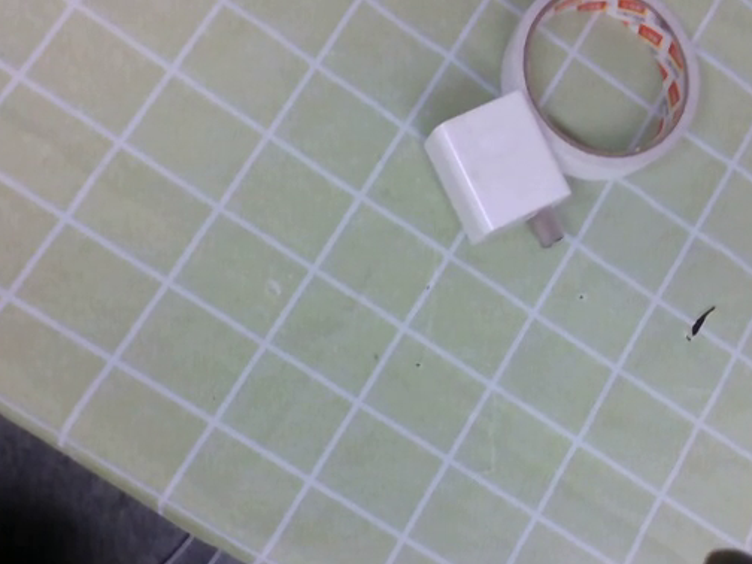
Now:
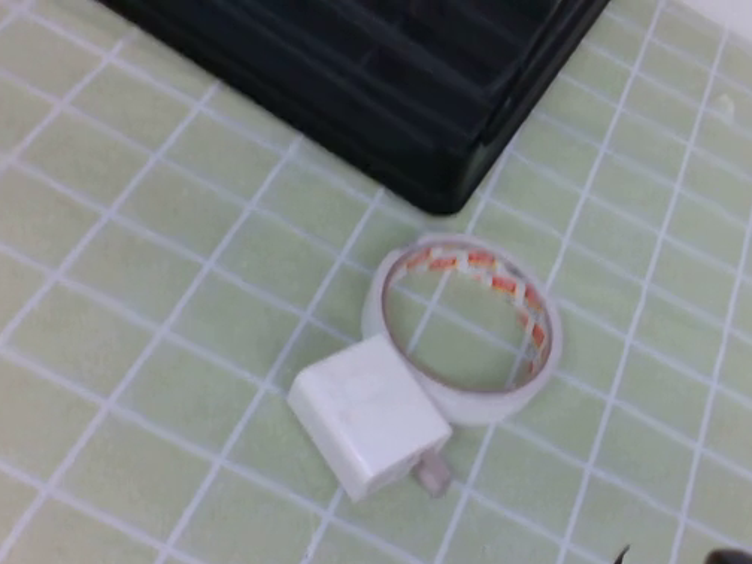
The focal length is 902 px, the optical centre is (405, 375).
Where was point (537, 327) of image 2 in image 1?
[675, 86]
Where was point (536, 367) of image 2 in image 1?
[665, 129]
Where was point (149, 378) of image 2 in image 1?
[304, 111]
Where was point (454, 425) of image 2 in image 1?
[573, 182]
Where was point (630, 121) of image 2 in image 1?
out of view
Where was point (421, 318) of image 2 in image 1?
[560, 66]
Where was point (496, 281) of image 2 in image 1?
[643, 29]
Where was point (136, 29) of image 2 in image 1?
out of view
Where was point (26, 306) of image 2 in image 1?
[198, 30]
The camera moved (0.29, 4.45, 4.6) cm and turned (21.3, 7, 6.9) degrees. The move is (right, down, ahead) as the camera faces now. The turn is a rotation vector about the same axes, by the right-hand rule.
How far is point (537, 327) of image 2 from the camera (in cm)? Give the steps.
Match in image 1: (675, 86)
Lens distortion: small
With the camera's turn undone = (675, 86) rotated by (-21.3, -7, -6.9) degrees = (533, 412)
Shift in y = 412 - 327 = 85 px
Pixels from centre = 412 - 375 = 37 px
Depth = (focal length * move down - pixels from centre * move ahead) / shift = (902 * 4.45 - 37 * 4.6) / 85 = (4013.9 - 170.2) / 85 = 3843.7 / 85 = 45.2 cm
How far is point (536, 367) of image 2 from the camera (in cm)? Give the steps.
Match in image 1: (665, 129)
Lens distortion: small
With the camera's turn undone = (665, 129) rotated by (-21.3, -7, -6.9) degrees = (532, 451)
Shift in y = 451 - 367 = 84 px
Pixels from centre = 451 - 375 = 76 px
Depth = (focal length * move down - pixels from centre * move ahead) / shift = (902 * 4.45 - 76 * 4.6) / 84 = (4013.9 - 349.6) / 84 = 3664.3 / 84 = 43.6 cm
